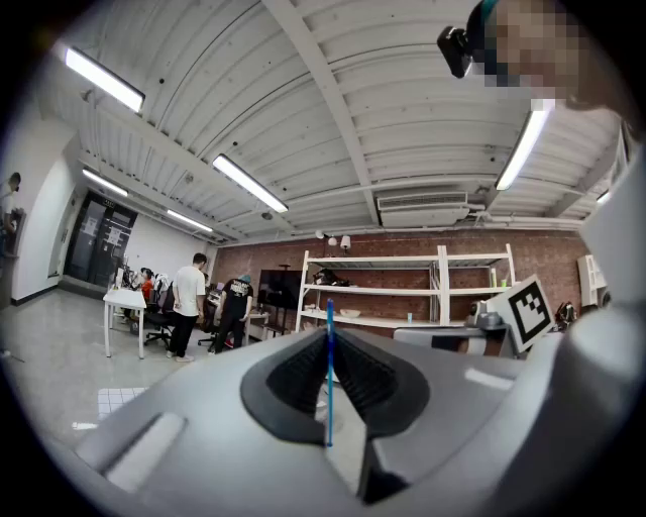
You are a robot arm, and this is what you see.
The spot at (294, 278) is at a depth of 2.75 metres.
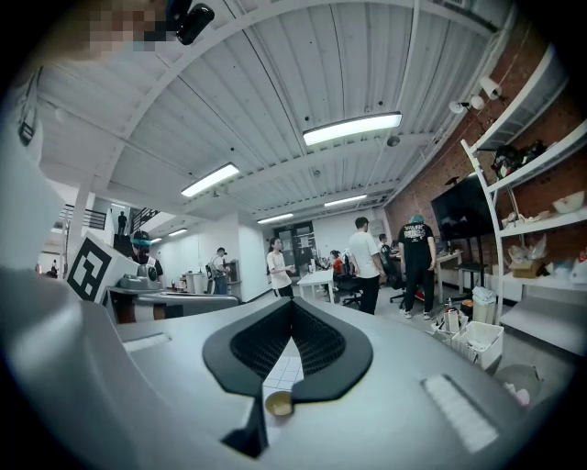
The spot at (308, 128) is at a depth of 1.70 metres.
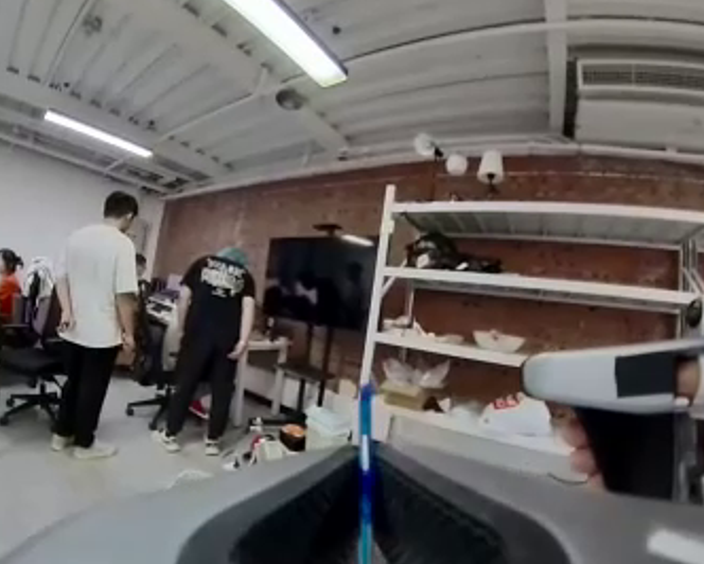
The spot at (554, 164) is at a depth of 2.18 metres.
